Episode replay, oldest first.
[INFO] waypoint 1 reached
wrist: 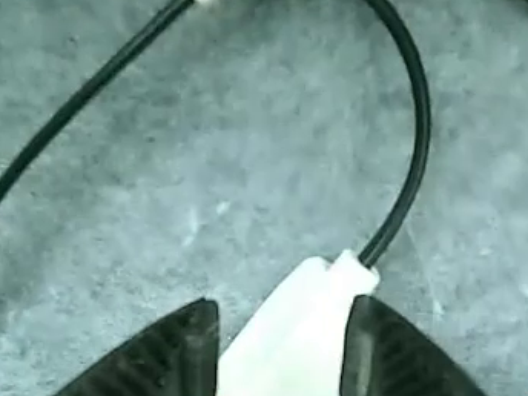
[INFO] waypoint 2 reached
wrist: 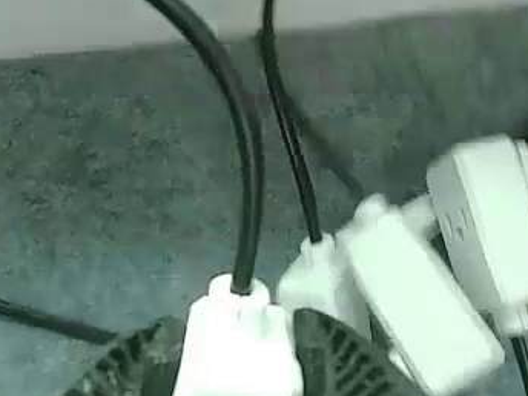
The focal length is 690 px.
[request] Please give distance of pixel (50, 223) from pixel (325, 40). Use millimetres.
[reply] roughly 143 millimetres
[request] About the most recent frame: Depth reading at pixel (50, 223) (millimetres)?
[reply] roughly 296 millimetres
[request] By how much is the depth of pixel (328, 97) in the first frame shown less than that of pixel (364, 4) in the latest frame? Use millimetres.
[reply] 135 millimetres
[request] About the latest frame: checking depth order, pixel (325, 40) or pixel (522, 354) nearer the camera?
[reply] pixel (522, 354)
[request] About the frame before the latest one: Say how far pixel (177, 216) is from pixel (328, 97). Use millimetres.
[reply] roughly 47 millimetres
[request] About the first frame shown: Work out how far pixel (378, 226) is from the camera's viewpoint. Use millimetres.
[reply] roughly 166 millimetres
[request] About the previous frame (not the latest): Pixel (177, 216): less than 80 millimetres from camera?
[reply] no
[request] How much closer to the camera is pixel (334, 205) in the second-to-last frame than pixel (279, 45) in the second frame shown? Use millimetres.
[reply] 143 millimetres
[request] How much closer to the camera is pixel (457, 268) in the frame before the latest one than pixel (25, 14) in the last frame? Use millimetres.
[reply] 144 millimetres
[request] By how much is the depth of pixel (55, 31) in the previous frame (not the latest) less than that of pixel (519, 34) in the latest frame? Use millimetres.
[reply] 122 millimetres
